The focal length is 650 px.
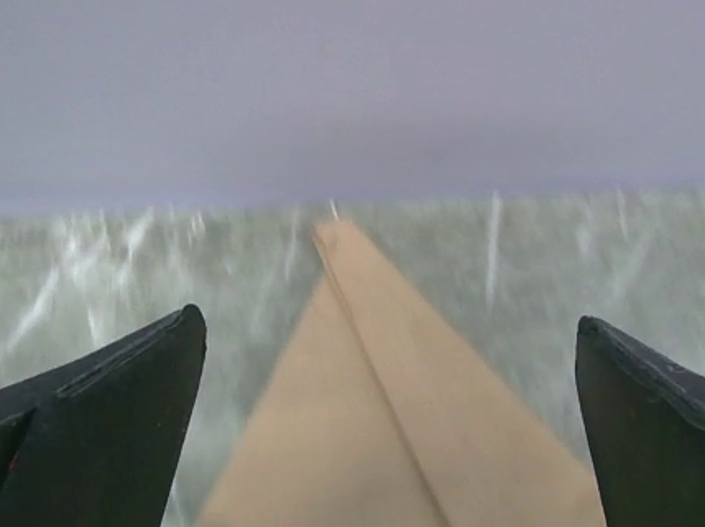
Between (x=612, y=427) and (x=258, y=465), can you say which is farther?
(x=258, y=465)

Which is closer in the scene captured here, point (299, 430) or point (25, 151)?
point (25, 151)

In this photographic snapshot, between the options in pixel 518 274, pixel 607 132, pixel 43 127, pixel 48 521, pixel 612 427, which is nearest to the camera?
pixel 48 521

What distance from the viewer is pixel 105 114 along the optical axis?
240mm

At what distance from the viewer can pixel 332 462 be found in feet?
0.912

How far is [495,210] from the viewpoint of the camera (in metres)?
0.342

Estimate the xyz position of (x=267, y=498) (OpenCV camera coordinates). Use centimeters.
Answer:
(-3.4, 9.6, 26.8)

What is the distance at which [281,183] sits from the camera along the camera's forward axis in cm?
30.3

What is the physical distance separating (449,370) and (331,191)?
104 millimetres

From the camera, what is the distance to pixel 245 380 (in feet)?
0.931

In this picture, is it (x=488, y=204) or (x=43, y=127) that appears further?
(x=488, y=204)

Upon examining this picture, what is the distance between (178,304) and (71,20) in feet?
0.429

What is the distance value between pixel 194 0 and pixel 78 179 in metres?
0.116

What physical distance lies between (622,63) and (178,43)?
17.1 centimetres

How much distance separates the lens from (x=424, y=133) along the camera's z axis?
0.282 m

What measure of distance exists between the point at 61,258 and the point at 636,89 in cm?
26.1

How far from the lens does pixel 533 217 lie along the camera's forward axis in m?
0.346

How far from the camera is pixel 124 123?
0.809ft

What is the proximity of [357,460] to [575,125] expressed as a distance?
18.2 cm

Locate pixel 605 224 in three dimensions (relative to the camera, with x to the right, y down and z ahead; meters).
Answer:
(0.144, -0.022, 0.353)

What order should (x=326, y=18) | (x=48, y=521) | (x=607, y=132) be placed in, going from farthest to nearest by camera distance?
(x=607, y=132) → (x=326, y=18) → (x=48, y=521)

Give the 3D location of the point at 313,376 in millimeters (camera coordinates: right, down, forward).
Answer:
(-17, 50, 290)

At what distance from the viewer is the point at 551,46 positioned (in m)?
0.235
